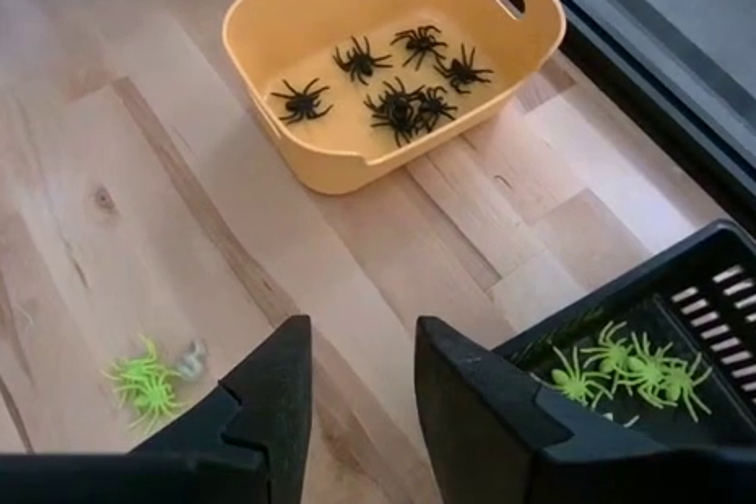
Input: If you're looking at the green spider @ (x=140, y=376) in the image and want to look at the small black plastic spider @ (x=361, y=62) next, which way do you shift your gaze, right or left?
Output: Right.
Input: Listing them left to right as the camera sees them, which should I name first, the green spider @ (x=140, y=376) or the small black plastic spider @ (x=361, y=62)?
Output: The green spider.
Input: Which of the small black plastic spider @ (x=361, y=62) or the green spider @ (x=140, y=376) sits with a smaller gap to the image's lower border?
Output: The green spider.
